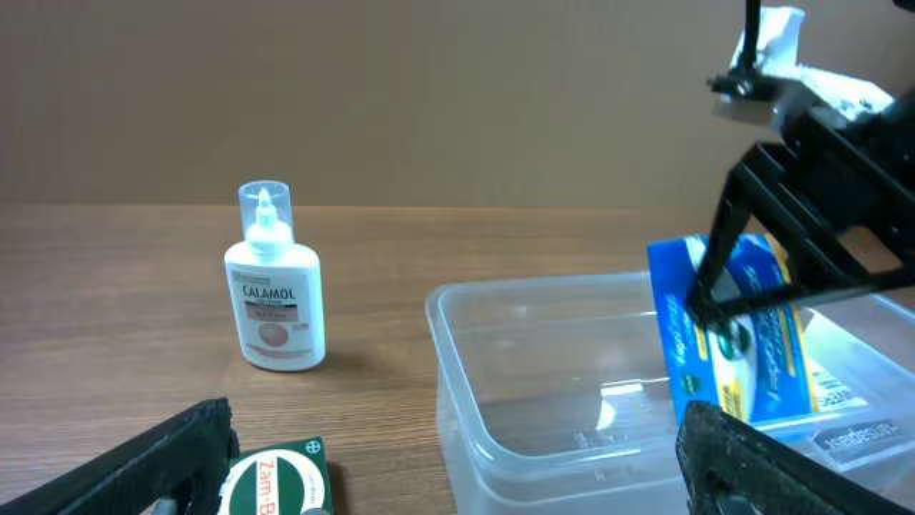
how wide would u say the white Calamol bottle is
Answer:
Best guess: 6.0 centimetres.
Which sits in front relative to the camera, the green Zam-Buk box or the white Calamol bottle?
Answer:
I'd say the green Zam-Buk box.
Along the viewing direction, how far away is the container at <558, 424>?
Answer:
32.2 centimetres or so.
